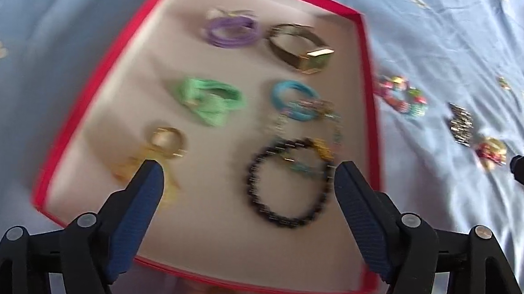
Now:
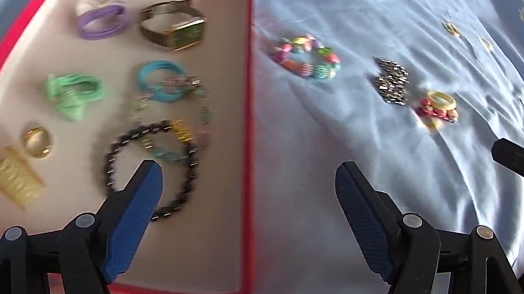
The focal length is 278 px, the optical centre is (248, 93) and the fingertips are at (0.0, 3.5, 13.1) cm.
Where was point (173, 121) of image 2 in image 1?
[315, 139]
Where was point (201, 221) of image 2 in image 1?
[331, 229]
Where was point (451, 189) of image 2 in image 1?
[498, 220]
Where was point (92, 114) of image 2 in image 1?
[230, 122]
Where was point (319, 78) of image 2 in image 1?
[412, 115]
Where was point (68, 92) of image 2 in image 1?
[213, 98]
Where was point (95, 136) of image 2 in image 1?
[233, 144]
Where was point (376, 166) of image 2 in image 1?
[454, 194]
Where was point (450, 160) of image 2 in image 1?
[498, 197]
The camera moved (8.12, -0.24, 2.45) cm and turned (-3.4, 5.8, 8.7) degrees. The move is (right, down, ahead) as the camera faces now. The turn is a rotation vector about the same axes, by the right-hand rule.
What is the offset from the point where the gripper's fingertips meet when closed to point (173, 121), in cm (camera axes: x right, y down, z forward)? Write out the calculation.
In image 1: (315, 139)
Lens distortion: small
Without the rotation = (315, 139) rotated by (3.4, -5.8, -8.7) degrees = (290, 113)
Disparity in x = 290 - 173 = 117 px
Pixels from centre = 290 - 248 = 42 px
Depth = (focal length * move right - pixels from centre * move ahead) / disparity = (278 * 8.12 - 42 * 2.45) / 117 = (2257.36 - 102.9) / 117 = 2154.46 / 117 = 18.4 cm
Right of the camera: about -5.2 cm
Down from the camera: about 1.9 cm
From the fingertips = (right, down, depth) - fingertips = (-5.2, 1.9, 18.4) - (0.0, 3.5, 13.1) = (-5.2, -1.6, 5.3) cm
Between the fingers? no
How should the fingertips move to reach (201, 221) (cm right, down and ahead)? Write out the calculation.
In image 1: (331, 229)
Lens distortion: too large to triangulate
Depth: about 15.4 cm
Right of the camera: about -2.8 cm
Down from the camera: about 7.8 cm
From the fingertips = (right, down, depth) - fingertips = (-2.8, 7.8, 15.4) - (0.0, 3.5, 13.1) = (-2.8, 4.3, 2.3) cm
Between the fingers? no
